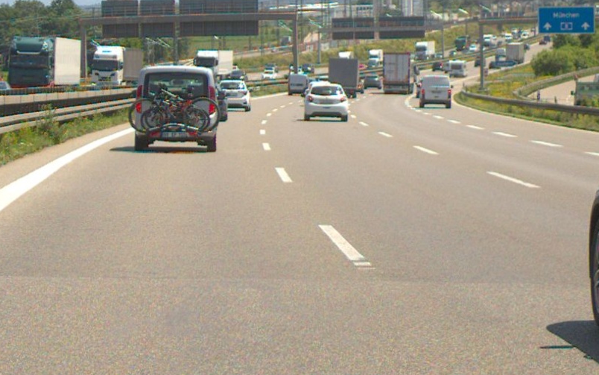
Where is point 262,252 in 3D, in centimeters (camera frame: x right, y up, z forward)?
(-32, -56, 2229)

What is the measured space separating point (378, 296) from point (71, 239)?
6.40 metres

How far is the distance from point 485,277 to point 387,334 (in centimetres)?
500

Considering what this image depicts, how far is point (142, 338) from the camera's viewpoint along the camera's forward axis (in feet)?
48.7

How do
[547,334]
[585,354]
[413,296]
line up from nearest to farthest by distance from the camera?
[585,354] → [547,334] → [413,296]

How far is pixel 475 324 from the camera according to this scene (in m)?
16.1

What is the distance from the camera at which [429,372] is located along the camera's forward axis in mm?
13473

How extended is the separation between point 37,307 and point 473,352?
11.6ft

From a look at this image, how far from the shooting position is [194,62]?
52.7m

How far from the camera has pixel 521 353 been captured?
47.3 feet

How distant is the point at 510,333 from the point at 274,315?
1.63 meters

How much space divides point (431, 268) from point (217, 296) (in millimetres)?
3634

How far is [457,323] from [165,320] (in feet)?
6.04

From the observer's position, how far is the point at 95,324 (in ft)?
51.3

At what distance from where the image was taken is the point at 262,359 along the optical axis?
13.9 m

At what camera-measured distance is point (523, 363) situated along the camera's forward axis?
551 inches

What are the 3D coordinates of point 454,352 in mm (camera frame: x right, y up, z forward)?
(875, -920, 14484)

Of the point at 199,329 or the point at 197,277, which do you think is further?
the point at 197,277

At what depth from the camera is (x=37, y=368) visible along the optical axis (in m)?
13.3

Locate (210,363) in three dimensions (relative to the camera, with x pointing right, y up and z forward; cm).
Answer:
(-47, -93, 1355)

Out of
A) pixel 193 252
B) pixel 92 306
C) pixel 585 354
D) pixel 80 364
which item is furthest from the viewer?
pixel 193 252

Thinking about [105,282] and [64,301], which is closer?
[64,301]

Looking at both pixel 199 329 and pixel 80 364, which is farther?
pixel 199 329
